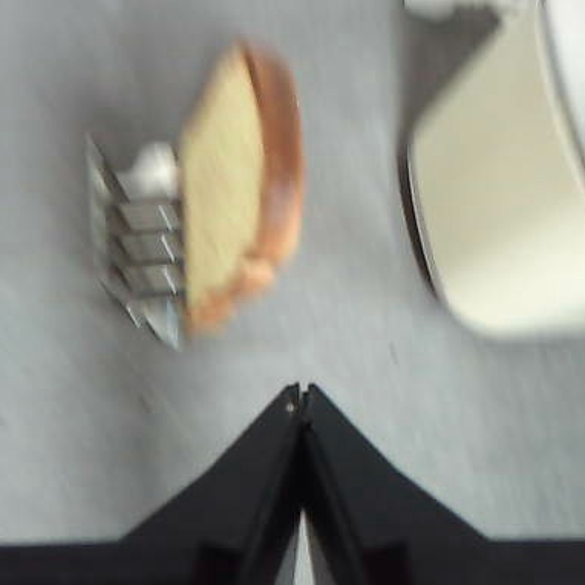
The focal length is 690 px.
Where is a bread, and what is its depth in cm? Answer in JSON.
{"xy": [239, 140], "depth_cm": 31.5}
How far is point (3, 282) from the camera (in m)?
0.386
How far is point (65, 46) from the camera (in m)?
0.436
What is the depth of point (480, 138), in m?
0.346
